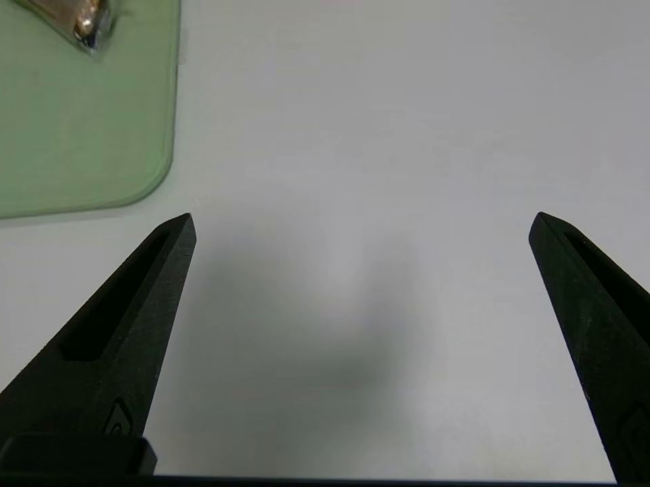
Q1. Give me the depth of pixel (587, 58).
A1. ~0.283 m

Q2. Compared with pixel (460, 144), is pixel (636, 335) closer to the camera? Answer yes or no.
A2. Yes

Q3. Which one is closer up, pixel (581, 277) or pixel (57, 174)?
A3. Pixel (581, 277)

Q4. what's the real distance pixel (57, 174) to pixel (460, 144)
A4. ~0.256 m

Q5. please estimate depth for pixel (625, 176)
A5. ~0.255 m

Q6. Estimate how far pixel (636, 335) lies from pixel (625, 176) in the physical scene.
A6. ~0.222 m

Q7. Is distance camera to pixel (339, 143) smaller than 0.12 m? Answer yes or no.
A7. No

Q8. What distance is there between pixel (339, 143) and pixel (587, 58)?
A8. ~0.171 m

